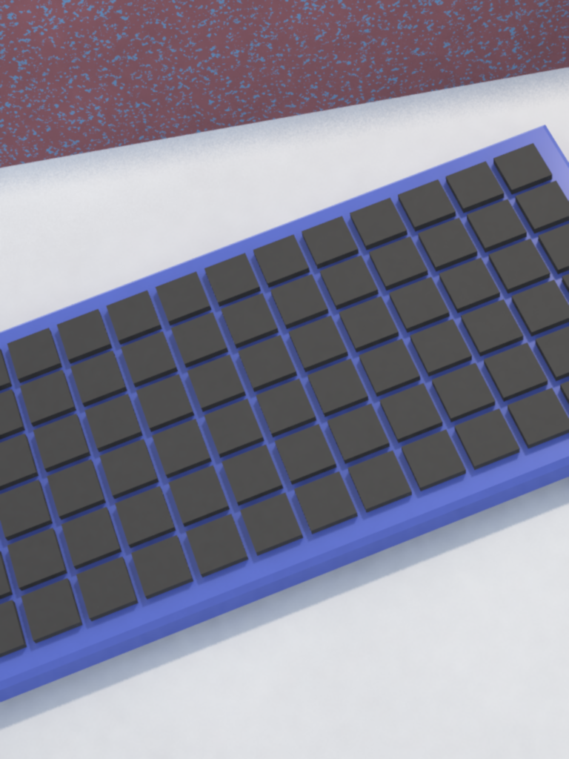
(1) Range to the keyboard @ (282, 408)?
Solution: The distance from the camera to the keyboard @ (282, 408) is 44.3 cm.
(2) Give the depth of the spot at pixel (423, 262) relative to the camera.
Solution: The spot at pixel (423, 262) sits 46.4 cm from the camera.
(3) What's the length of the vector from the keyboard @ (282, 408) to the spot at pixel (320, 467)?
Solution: The actual distance between the keyboard @ (282, 408) and the spot at pixel (320, 467) is close to 2.6 cm.
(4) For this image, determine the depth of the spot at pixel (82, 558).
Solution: In this image, the depth of the spot at pixel (82, 558) is roughly 42.7 cm.
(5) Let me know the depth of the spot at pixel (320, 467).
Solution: The distance between the lens and the spot at pixel (320, 467) is 43.1 cm.
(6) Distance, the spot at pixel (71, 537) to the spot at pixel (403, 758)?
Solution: The spot at pixel (71, 537) and the spot at pixel (403, 758) sit about 12.8 cm from each other.
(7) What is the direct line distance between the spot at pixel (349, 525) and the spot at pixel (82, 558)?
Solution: A straight line from the spot at pixel (349, 525) to the spot at pixel (82, 558) would be 8.8 cm long.
